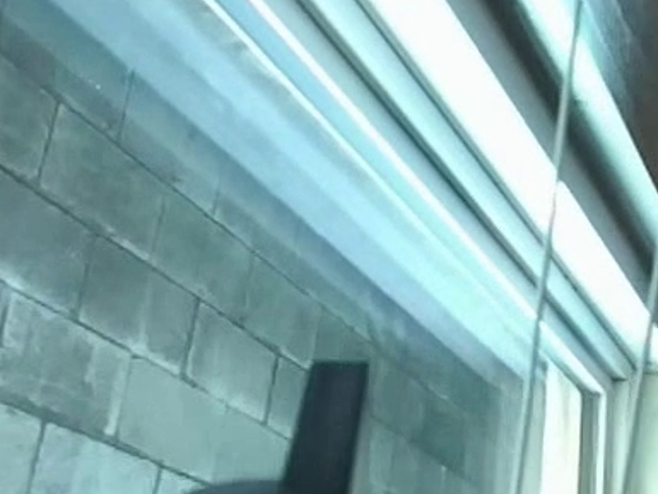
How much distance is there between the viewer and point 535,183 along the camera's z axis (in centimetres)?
59.6

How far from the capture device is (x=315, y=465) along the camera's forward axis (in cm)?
13.1

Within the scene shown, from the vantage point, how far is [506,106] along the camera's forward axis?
0.521 m

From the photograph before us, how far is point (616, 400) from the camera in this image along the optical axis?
0.913 m

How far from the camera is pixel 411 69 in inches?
20.64

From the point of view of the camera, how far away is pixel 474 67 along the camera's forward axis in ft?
1.633

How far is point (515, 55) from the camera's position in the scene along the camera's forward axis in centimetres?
51.7
